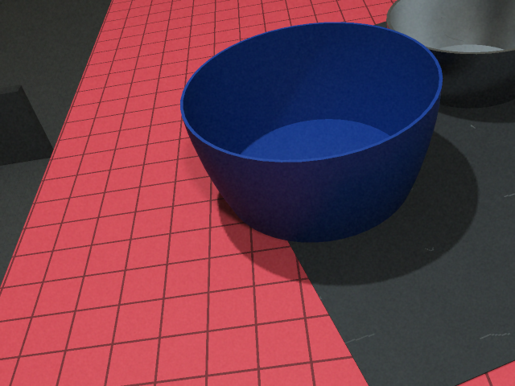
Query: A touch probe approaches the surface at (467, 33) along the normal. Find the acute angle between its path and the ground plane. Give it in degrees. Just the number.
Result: 23
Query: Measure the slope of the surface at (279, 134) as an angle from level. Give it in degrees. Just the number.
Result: 0
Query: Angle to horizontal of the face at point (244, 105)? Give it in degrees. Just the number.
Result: 77
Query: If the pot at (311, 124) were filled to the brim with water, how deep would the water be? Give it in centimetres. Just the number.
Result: 7.9
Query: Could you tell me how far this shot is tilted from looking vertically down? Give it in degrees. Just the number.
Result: 49
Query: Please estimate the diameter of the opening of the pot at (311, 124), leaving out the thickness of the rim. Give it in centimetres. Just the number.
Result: 16.7
